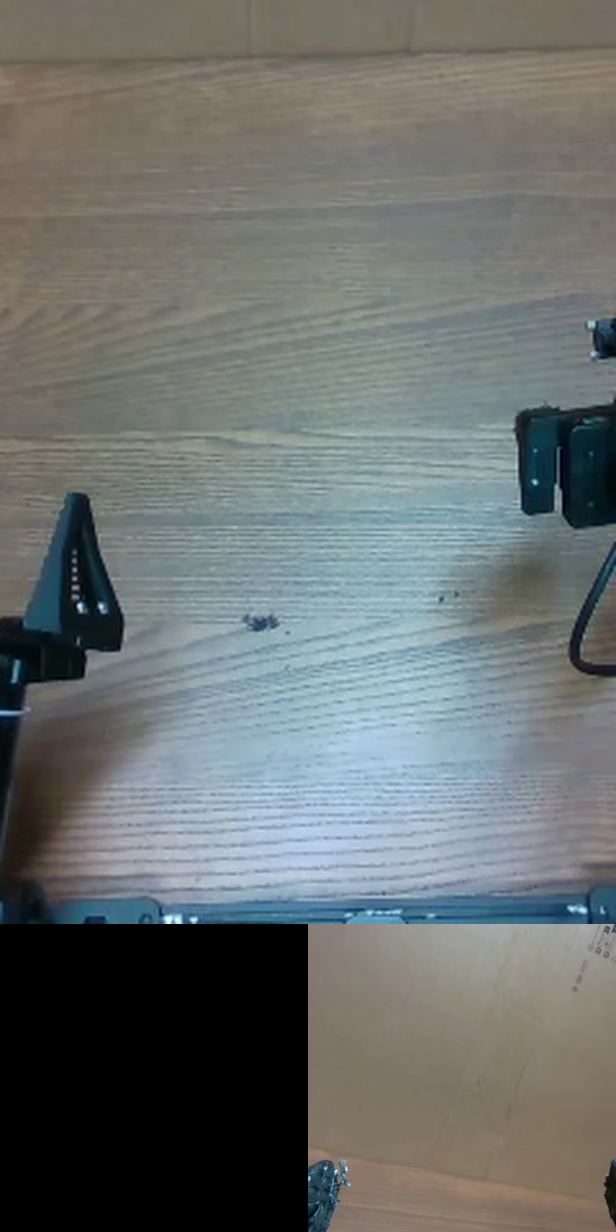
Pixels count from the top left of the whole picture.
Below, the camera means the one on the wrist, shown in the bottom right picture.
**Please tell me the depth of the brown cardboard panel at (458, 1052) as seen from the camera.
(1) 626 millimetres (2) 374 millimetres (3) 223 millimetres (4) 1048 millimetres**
(1)

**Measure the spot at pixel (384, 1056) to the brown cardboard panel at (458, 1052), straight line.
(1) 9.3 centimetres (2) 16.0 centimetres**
(2)

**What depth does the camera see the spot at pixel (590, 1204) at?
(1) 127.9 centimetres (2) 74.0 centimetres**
(2)

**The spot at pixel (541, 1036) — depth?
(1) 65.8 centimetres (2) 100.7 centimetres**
(1)

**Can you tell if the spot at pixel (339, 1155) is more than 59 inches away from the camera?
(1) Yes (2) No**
(2)

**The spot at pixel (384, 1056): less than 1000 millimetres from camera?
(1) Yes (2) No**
(1)

